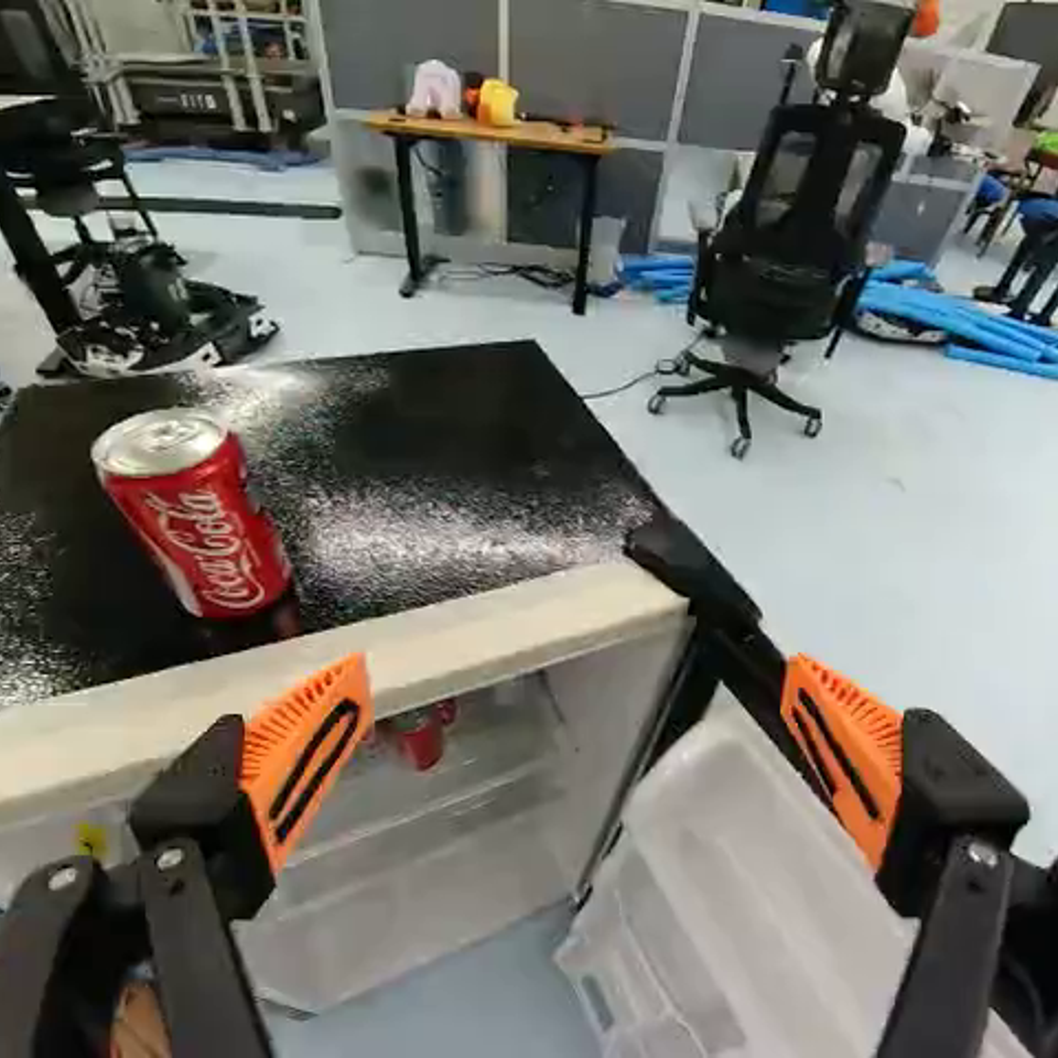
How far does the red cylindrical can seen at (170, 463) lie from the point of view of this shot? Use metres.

About 0.233 metres.

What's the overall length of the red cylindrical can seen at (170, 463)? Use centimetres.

About 11.4 centimetres.

